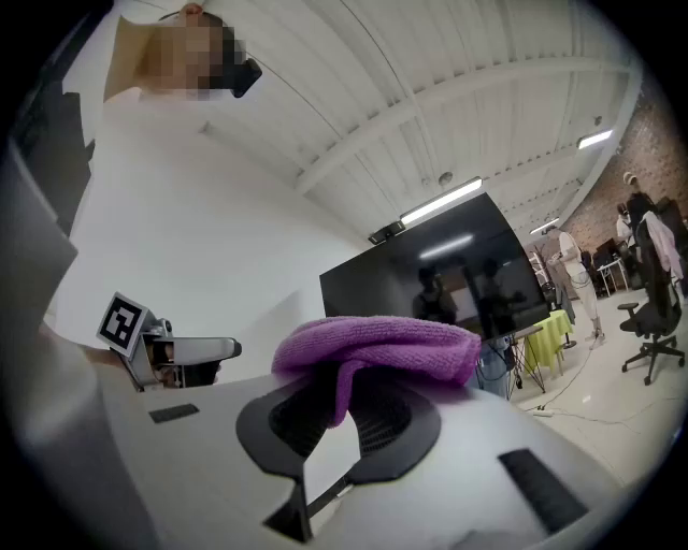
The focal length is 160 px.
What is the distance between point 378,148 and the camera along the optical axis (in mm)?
1525

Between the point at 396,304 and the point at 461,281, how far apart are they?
340 millimetres

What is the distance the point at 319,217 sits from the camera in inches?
77.30

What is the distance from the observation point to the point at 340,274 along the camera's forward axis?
1.059m

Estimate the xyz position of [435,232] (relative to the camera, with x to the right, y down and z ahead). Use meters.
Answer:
(0.473, -0.215, 0.761)

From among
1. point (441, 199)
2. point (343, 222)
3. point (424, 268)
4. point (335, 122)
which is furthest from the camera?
point (343, 222)

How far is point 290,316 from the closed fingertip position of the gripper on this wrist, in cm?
110.0

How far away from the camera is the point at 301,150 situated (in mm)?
1398

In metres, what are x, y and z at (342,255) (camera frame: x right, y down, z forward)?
(-0.027, -0.247, 2.093)

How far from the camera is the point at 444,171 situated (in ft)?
6.094

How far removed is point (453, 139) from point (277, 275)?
244.6cm

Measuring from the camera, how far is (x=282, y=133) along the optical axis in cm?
118.7

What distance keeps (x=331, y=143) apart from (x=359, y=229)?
163.5 centimetres

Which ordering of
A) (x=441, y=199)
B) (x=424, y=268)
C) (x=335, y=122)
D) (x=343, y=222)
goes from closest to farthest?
(x=424, y=268) < (x=335, y=122) < (x=441, y=199) < (x=343, y=222)

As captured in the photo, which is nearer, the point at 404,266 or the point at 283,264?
the point at 404,266

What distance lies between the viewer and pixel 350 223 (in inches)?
106.08

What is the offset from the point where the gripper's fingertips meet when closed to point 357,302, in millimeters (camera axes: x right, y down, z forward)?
(84, 114, 839)

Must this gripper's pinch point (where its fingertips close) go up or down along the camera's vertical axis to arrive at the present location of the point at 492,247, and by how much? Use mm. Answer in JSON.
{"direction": "up", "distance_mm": 177}

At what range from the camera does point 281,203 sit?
1432 millimetres

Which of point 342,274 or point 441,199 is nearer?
point 342,274

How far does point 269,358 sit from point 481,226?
1355 mm

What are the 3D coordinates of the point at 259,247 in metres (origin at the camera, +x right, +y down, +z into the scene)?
(-0.610, -0.191, 1.081)

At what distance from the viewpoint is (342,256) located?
2085 mm

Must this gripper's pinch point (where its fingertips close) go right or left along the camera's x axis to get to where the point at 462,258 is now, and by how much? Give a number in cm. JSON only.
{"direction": "right", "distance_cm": 57.1}

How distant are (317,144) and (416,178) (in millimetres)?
1412

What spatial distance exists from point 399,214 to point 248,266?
8.310 ft
